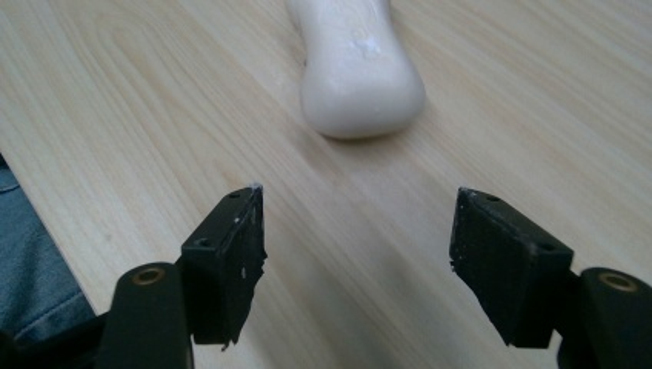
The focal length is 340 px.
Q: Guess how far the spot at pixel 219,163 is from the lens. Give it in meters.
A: Around 0.146 m.
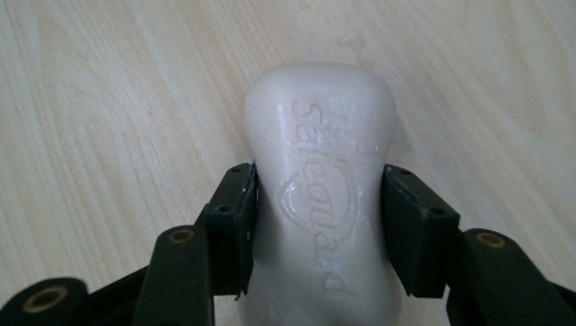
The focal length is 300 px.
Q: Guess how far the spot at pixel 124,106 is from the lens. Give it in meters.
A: Around 0.128 m.
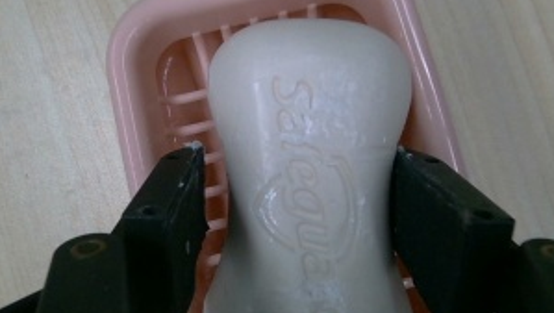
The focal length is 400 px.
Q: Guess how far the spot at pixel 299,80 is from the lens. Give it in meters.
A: Around 0.077 m.
